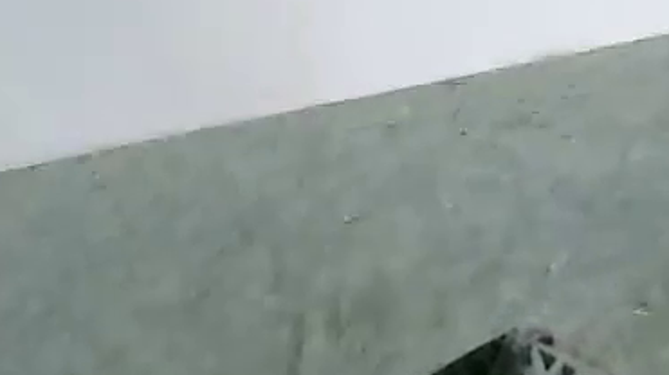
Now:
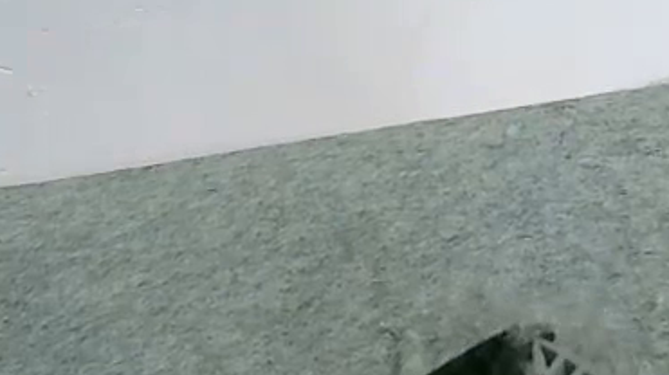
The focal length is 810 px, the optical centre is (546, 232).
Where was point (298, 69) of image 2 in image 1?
[182, 56]
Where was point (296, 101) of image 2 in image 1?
[183, 90]
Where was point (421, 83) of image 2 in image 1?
[312, 66]
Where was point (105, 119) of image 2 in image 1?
out of view
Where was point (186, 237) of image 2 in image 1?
[75, 234]
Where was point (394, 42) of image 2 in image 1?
[281, 25]
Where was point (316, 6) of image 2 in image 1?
out of view
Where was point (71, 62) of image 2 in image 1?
out of view
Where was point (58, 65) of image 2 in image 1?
out of view
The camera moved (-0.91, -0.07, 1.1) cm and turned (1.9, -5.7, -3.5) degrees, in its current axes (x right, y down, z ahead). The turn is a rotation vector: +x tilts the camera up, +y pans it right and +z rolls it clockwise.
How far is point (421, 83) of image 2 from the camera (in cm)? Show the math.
Match in image 1: (312, 66)
Lens distortion: small
Corrected for the turn = (312, 66) rotated by (-1.9, 5.7, 3.5) degrees = (408, 86)
Disparity in x = 408 − 421 = -13 px
Pixels from centre = 408 − 546 = -138 px
Depth = (focal length × move right − pixels from centre × move ahead) / disparity = (810 × (-0.91) − (-138) × 1.1) / (-13) = (-737.1 − (-151.8)) / (-13) = -585.3 / (-13) = 45.0 cm
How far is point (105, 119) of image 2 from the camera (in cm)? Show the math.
Match in image 1: out of view, so can't triangulate
Depth by eye ≈ 47.4 cm
